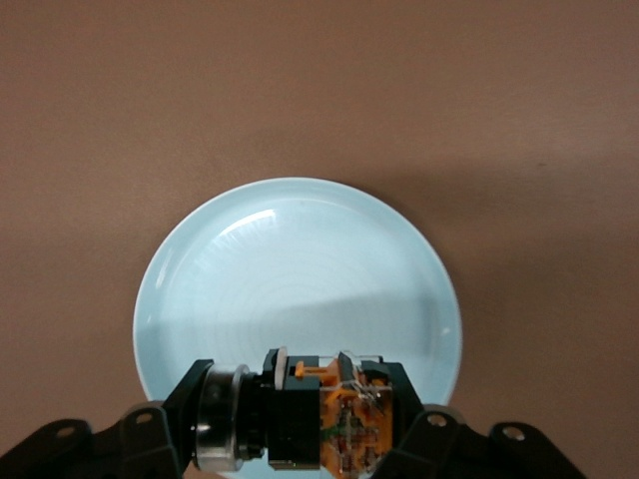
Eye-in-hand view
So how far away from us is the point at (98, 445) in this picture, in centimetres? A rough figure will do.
Around 11 cm.
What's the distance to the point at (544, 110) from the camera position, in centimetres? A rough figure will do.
Around 22 cm.
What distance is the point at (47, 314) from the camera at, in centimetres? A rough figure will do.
Around 24 cm.
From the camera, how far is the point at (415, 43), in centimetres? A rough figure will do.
Around 22 cm.
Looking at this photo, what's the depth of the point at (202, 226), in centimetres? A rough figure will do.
Around 22 cm.
